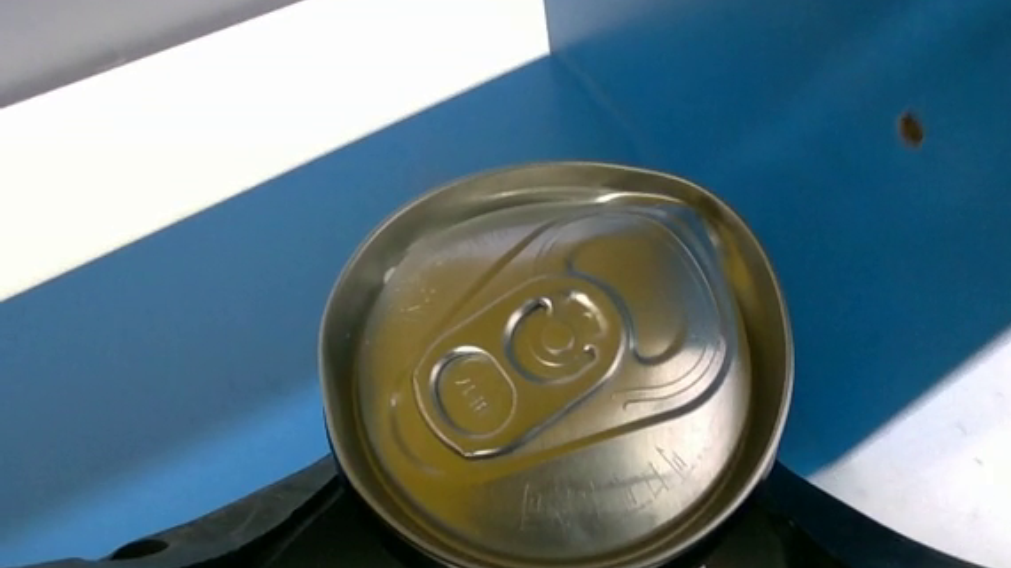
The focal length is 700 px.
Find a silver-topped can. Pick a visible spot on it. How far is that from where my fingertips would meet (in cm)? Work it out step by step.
Where the fingertips would meet: at (557, 425), depth ~ 14.9 cm
Silver-topped can: at (557, 343), depth ~ 8.8 cm
Forward = object depth - fingertip depth = 8.8 - 14.9 = -6.1 cm
Right of the fingertips ~ 0.2 cm
Down from the fingertips ~ -1.8 cm
Straight-line distance = sqrt(forward**2 + right**2 + down**2) = sqrt((-6.1)**2 + 0.2**2 + (-1.8)**2) = 6.4 cm
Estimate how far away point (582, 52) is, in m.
0.270
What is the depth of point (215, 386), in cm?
24.5
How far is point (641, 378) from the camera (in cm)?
8.7
